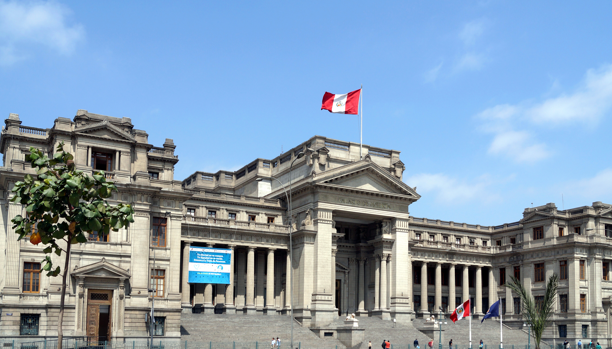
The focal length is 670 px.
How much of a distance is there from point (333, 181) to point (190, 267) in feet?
60.3

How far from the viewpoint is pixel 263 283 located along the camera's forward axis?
7852cm

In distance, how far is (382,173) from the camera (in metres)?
77.4

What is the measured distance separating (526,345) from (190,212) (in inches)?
1484

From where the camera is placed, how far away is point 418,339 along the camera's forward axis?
7113 cm

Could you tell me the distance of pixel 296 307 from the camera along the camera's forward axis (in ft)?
244

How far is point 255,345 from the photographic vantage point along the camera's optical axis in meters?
56.4

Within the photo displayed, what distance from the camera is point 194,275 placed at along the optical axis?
6741 centimetres

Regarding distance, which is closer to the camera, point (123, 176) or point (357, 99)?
point (123, 176)

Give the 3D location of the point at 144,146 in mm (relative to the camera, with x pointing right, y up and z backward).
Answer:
(-14407, 2464, -60135)

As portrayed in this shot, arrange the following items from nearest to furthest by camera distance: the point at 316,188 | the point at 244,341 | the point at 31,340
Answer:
the point at 31,340, the point at 244,341, the point at 316,188

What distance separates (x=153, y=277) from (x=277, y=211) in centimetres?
2375

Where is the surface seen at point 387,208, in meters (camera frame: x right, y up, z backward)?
(9.60, -4.04, -79.05)

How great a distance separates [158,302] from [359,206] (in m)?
28.0

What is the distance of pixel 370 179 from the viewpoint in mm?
77685

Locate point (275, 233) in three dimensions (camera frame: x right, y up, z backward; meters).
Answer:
(-3.46, -6.73, -76.73)

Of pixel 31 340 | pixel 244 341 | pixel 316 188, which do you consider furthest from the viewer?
pixel 316 188

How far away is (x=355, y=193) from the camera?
7662 cm

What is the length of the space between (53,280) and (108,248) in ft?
16.5

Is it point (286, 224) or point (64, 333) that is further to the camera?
point (286, 224)

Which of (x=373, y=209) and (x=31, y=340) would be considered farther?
(x=373, y=209)

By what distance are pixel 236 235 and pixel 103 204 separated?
41339 mm

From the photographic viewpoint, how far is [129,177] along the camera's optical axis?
190 ft
